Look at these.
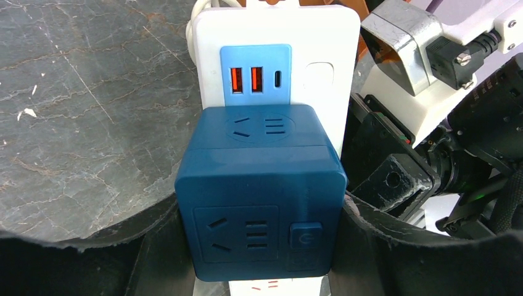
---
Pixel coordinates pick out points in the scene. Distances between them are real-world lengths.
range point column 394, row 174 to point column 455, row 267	0.094m
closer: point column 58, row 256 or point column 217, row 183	Point column 58, row 256
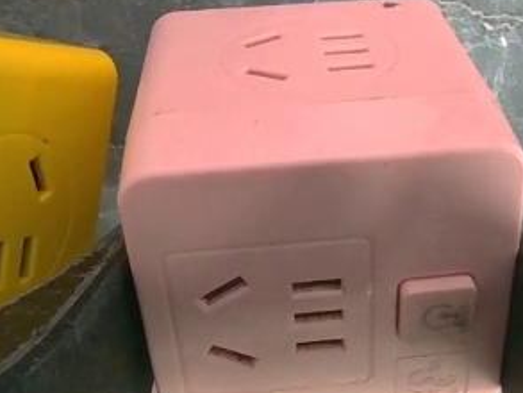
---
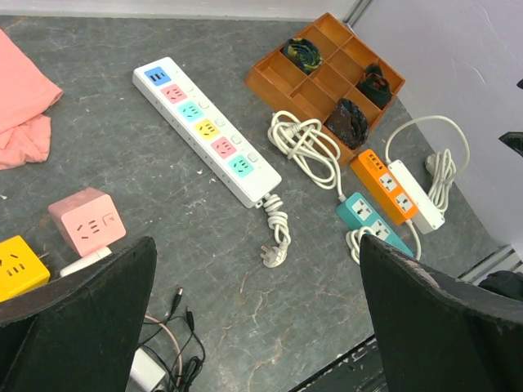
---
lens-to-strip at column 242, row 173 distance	0.571m
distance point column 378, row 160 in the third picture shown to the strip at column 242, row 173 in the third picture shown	0.307m
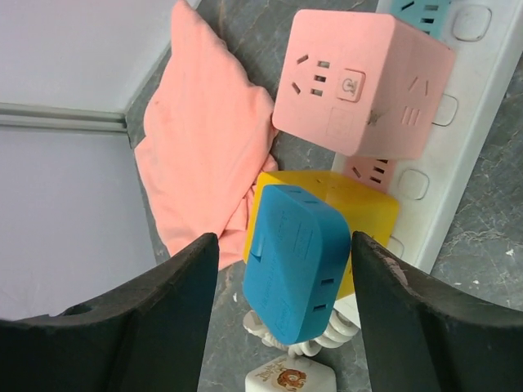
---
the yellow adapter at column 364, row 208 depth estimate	0.181m
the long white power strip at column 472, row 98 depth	0.165m
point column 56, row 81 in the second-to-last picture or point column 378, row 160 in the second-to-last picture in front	Point column 56, row 81 in the second-to-last picture
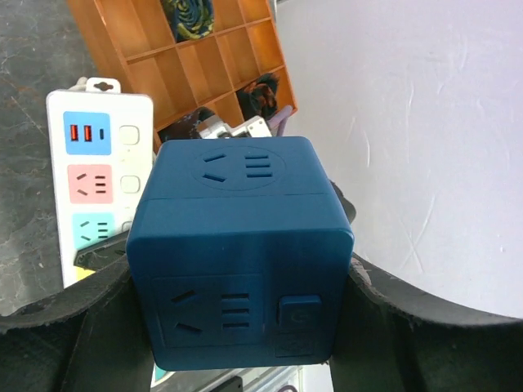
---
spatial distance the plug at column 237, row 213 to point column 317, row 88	0.674m
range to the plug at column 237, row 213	0.094m
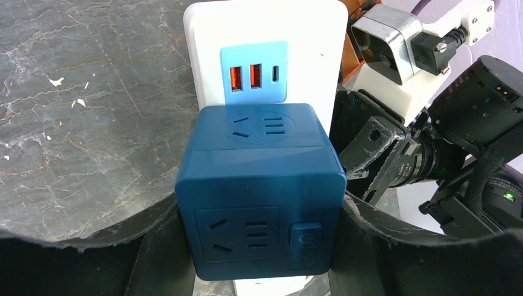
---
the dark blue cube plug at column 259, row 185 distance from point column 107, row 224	0.235m
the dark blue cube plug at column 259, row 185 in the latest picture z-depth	0.090m
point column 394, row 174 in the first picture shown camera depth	0.135m
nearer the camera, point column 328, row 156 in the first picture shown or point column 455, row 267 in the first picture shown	Point column 455, row 267 in the first picture shown
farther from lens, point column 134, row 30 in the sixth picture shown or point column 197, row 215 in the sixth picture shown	Point column 134, row 30 in the sixth picture shown
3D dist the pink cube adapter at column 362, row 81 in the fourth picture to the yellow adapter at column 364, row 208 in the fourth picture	0.067m
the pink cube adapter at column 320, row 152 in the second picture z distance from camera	0.108m
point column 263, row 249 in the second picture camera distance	0.114m
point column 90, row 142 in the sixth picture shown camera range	0.254m
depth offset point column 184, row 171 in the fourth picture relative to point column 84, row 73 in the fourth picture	-0.107m
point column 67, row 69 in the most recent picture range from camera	0.247m
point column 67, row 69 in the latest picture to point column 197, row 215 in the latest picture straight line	0.242m
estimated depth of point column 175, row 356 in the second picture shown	0.124m
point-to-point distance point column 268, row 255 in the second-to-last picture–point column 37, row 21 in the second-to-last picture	0.402m
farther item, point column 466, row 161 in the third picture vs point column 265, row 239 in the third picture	Point column 466, row 161 in the third picture
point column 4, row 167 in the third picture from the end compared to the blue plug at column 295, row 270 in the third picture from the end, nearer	The blue plug at column 295, row 270 in the third picture from the end
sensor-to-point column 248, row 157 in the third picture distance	0.590m
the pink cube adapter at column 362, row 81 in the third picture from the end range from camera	0.143m
